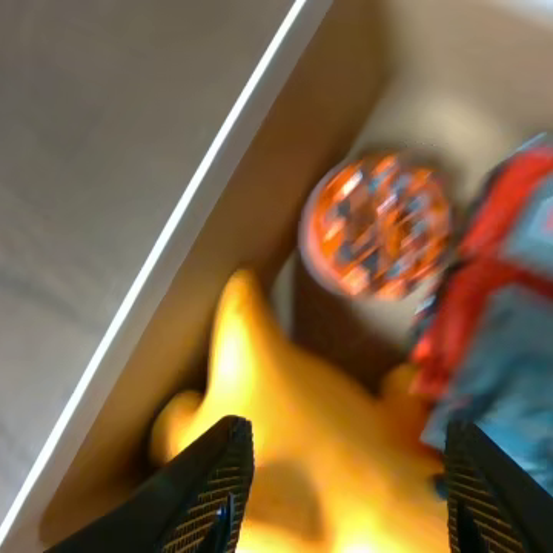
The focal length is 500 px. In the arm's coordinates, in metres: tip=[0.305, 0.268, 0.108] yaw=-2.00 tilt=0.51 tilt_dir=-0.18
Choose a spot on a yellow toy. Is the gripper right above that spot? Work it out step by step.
Yellow toy: pixel (341, 500)
Where the gripper would land: (374, 397)
Error right in the picture ≈ -0.007 m
Error up in the picture ≈ -0.025 m
Picture right, in the arm's axes = (cos(yaw), sin(yaw)) = (cos(-2.00), sin(-2.00)) = (-0.416, -0.909)
Picture up, in the arm's axes = (-sin(yaw), cos(yaw)) = (0.909, -0.416)
Move = error right × picture right + error up × picture up = -0.007 × (-0.416, -0.909) + (-0.025) × (0.909, -0.416) = (-0.020, 0.017) m
Target = tip + move = (0.305, 0.268) + (-0.020, 0.017) = (0.285, 0.285) m
Distance to move = √((-0.020)² + 0.017²) = 0.026 m
Lined up (within 0.02 m)? 0.026 ≥ 0.02, so no
